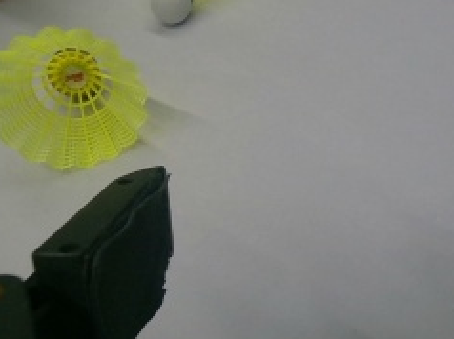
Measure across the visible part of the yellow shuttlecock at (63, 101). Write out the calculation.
Real size ≈ 6.2 cm
Edges: (63, 31), (63, 168)
Size in the image = 168 − 31 = 137 px
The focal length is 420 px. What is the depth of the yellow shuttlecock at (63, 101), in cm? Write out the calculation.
Distance from the camera = focal length × real size / size in the image = 420 × 6.2 / 137 = 19.0 cm
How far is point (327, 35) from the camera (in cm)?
26.0
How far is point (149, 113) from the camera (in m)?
0.222
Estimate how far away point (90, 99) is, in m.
0.209
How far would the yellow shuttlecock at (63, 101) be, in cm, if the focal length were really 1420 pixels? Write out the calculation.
Distance from the camera = focal length × real size / size in the image = 1420 × 6.2 / 137 = 64.3 cm
